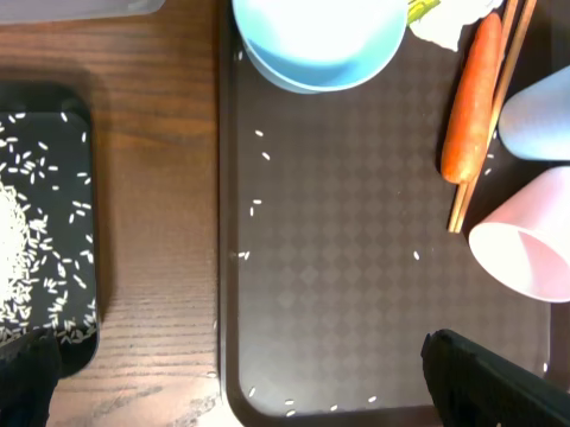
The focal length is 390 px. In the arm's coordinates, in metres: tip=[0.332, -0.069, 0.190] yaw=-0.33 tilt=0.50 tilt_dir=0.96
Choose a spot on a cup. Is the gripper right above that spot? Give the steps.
Cup: at (546, 215)
Going straight down, the gripper lands at: (203, 264)
Error right in the picture ≈ 0.228 m
Error up in the picture ≈ 0.039 m
Picture right, in the arm's axes = (cos(yaw), sin(yaw)) = (cos(-0.33), sin(-0.33)) = (0.946, -0.324)
Picture up, in the arm's axes = (-sin(yaw), cos(yaw)) = (0.324, 0.946)
Move = error right × picture right + error up × picture up = 0.228 × (0.946, -0.324) + 0.039 × (0.324, 0.946) = (0.228, -0.037) m
Goal = tip + move = (0.332, -0.069) + (0.228, -0.037) = (0.560, -0.106) m
Length of the move = √(0.228² + (-0.037)²) = 0.231 m
Lined up (within 0.02 m)? 0.231 ≥ 0.02, so no
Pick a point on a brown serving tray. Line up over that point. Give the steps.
Brown serving tray: at (335, 301)
Going straight down, the gripper lands at: (203, 264)
Error right in the picture ≈ 0.102 m
Error up in the picture ≈ -0.030 m
Picture right, in the arm's axes = (cos(yaw), sin(yaw)) = (cos(-0.33), sin(-0.33)) = (0.946, -0.324)
Picture up, in the arm's axes = (-sin(yaw), cos(yaw)) = (0.324, 0.946)
Move = error right × picture right + error up × picture up = 0.102 × (0.946, -0.324) + (-0.030) × (0.324, 0.946) = (0.087, -0.061) m
Goal = tip + move = (0.332, -0.069) + (0.087, -0.061) = (0.419, -0.130) m
Length of the move = √(0.087² + (-0.061)²) = 0.106 m
Already lined up (within 0.02 m)? 0.106 ≥ 0.02, so no
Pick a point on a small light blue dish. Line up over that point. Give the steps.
Small light blue dish: at (322, 43)
Going straight down, the gripper lands at: (203, 264)
Error right in the picture ≈ 0.087 m
Error up in the picture ≈ 0.169 m
Picture right, in the arm's axes = (cos(yaw), sin(yaw)) = (cos(-0.33), sin(-0.33)) = (0.946, -0.324)
Picture up, in the arm's axes = (-sin(yaw), cos(yaw)) = (0.324, 0.946)
Move = error right × picture right + error up × picture up = 0.087 × (0.946, -0.324) + 0.169 × (0.324, 0.946) = (0.137, 0.132) m
Goal = tip + move = (0.332, -0.069) + (0.137, 0.132) = (0.469, 0.063) m
Length of the move = √(0.137² + 0.132²) = 0.190 m
Already lined up (within 0.02 m)? 0.190 ≥ 0.02, so no
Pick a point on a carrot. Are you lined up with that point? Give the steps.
Carrot: at (464, 147)
Going straight down, the gripper lands at: (203, 264)
Error right in the picture ≈ 0.192 m
Error up in the picture ≈ 0.090 m
Picture right, in the arm's axes = (cos(yaw), sin(yaw)) = (cos(-0.33), sin(-0.33)) = (0.946, -0.324)
Picture up, in the arm's axes = (-sin(yaw), cos(yaw)) = (0.324, 0.946)
Move = error right × picture right + error up × picture up = 0.192 × (0.946, -0.324) + 0.090 × (0.324, 0.946) = (0.211, 0.023) m
Goal = tip + move = (0.332, -0.069) + (0.211, 0.023) = (0.543, -0.046) m
Length of the move = √(0.211² + 0.023²) = 0.212 m
Lined up (within 0.02 m)? 0.212 ≥ 0.02, so no
